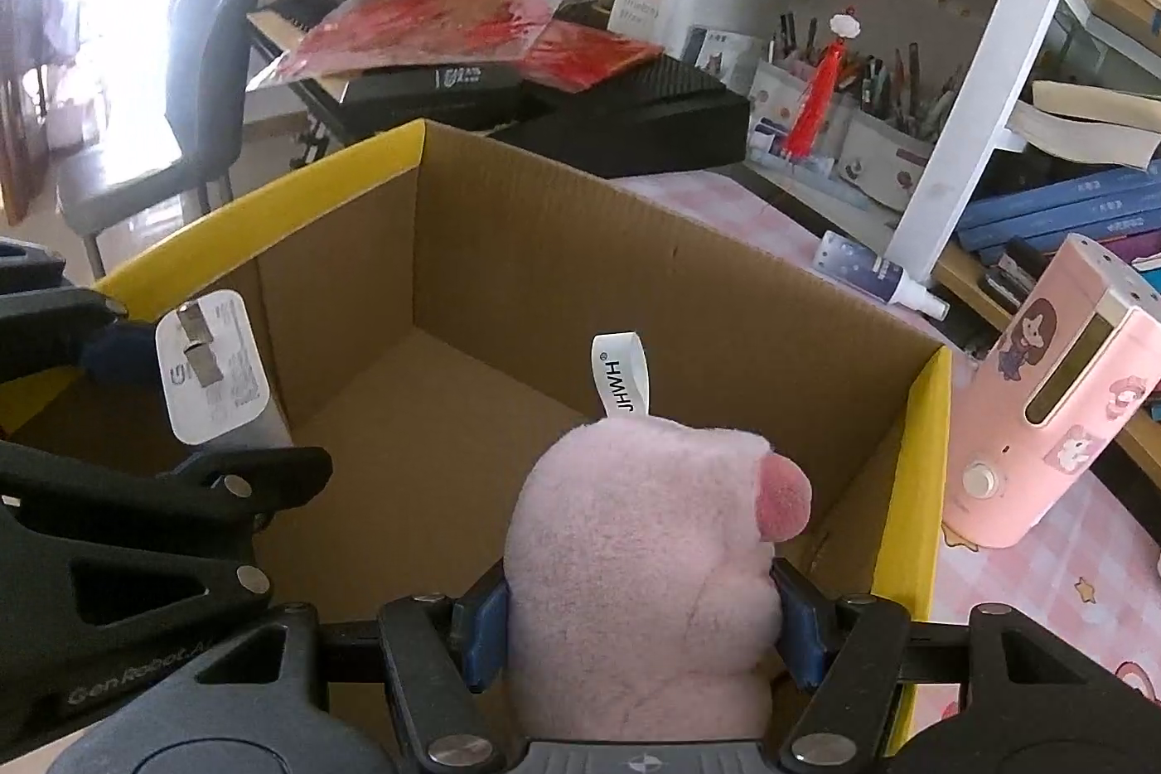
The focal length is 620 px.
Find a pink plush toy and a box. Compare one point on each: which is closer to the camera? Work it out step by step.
Pink plush toy: at (647, 534), depth ≈ 11.0 cm
Box: at (664, 279), depth ≈ 23.1 cm
Depths: 11.0 < 23.1
Answer: pink plush toy
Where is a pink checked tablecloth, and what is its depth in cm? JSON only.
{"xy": [1069, 578], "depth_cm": 30.1}
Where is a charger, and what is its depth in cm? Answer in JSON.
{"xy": [215, 370], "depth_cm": 12.1}
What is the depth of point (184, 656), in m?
0.071
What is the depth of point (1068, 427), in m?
0.237
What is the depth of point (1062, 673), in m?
0.064
